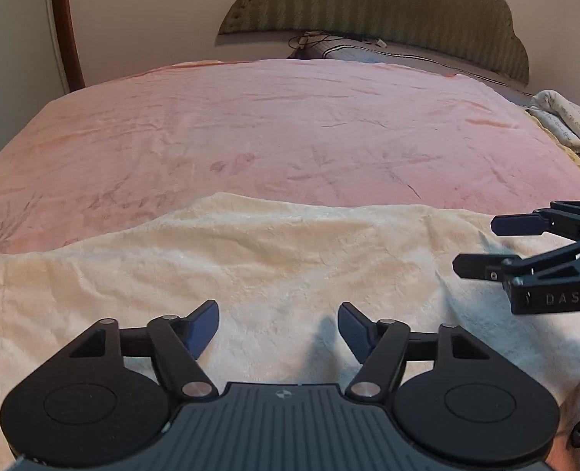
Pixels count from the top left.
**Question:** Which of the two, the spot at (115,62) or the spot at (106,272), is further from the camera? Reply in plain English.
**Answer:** The farther one is the spot at (115,62).

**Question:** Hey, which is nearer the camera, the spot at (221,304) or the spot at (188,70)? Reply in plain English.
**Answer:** The spot at (221,304) is the nearer one.

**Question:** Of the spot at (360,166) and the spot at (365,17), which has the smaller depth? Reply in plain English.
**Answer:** The spot at (360,166) is closest.

